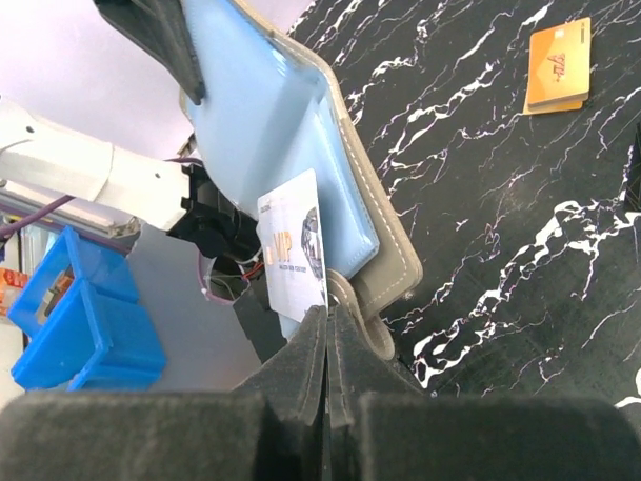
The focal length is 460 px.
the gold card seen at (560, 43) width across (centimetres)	6
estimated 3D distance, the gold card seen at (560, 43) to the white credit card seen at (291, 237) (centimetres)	42
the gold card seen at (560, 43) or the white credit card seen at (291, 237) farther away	gold card
